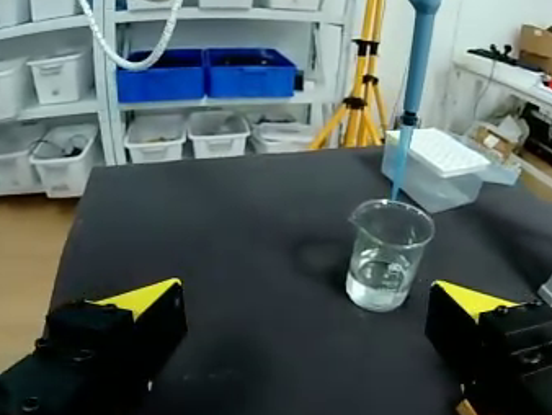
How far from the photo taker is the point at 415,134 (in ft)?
1.54

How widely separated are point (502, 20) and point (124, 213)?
3.29 m

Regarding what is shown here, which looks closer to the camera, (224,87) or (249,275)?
(249,275)

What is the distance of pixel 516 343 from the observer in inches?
2.62

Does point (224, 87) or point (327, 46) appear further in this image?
point (327, 46)

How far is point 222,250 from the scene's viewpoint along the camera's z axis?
35.3 centimetres

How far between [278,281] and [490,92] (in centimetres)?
306.2

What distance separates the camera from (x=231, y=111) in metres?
2.02

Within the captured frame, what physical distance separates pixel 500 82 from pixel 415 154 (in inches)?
74.61

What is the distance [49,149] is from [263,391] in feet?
5.84

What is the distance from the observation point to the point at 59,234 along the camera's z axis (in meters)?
1.42

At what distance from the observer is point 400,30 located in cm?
208.9

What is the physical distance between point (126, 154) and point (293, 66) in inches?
37.55

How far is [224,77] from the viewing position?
146.4cm

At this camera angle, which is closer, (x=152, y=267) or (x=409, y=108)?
(x=409, y=108)

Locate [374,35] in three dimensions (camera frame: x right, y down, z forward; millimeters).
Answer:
(553, -973, 1723)

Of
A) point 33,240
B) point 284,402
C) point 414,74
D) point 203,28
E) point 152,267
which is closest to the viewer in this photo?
point 414,74

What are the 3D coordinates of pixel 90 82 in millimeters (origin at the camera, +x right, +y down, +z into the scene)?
(-994, -617, 1540)

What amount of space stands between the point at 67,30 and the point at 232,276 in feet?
6.46

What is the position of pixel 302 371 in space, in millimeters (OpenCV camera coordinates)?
(18, 125, 240)

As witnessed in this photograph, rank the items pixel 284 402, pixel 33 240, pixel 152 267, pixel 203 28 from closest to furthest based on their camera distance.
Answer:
pixel 284 402 < pixel 152 267 < pixel 33 240 < pixel 203 28

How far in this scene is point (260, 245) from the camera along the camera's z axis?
1.185ft

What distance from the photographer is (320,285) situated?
12.45 inches
